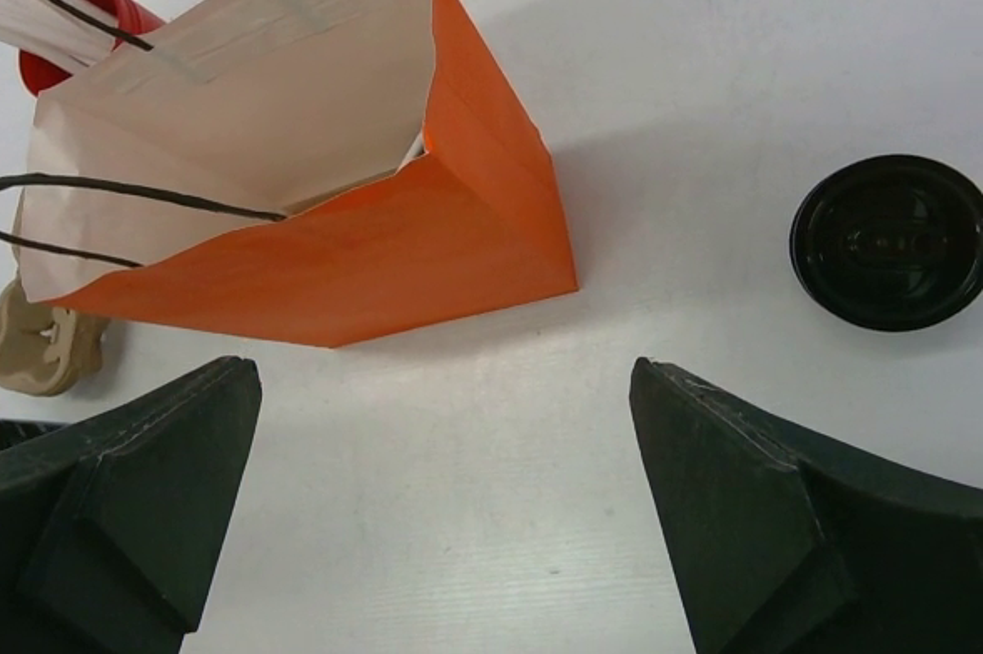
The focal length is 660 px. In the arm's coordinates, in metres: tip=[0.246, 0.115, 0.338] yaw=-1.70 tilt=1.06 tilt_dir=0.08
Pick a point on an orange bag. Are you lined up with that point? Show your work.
Orange bag: pixel (454, 234)
Going straight down, the gripper lands at: (610, 355)
Offset right in the image ≈ -0.047 m
Offset up in the image ≈ 0.054 m
Image right, in the arm's axes = (cos(yaw), sin(yaw)) = (cos(-1.70), sin(-1.70)) = (-0.129, -0.992)
Image up, in the arm's axes = (-sin(yaw), cos(yaw)) = (0.992, -0.129)
Move = offset right × image right + offset up × image up = -0.047 × (-0.129, -0.992) + 0.054 × (0.992, -0.129) = (0.060, 0.040) m
New position = tip + move = (0.246, 0.115) + (0.060, 0.040) = (0.306, 0.155) m
Length of the move = √(0.060² + 0.040²) = 0.072 m
Lined up (within 0.02 m)? 0.072 ≥ 0.02, so no
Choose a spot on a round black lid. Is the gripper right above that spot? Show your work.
Round black lid: pixel (885, 236)
Going straight down, the gripper lands at: (610, 355)
Offset right in the image ≈ 0.155 m
Offset up in the image ≈ 0.061 m
Image right, in the arm's axes = (cos(yaw), sin(yaw)) = (cos(-1.70), sin(-1.70)) = (-0.129, -0.992)
Image up, in the arm's axes = (-sin(yaw), cos(yaw)) = (0.992, -0.129)
Move = offset right × image right + offset up × image up = 0.155 × (-0.129, -0.992) + 0.061 × (0.992, -0.129) = (0.041, -0.162) m
New position = tip + move = (0.246, 0.115) + (0.041, -0.162) = (0.287, -0.047) m
Length of the move = √(0.041² + (-0.162)²) = 0.167 m
Lined up (within 0.02 m)? 0.167 ≥ 0.02, so no
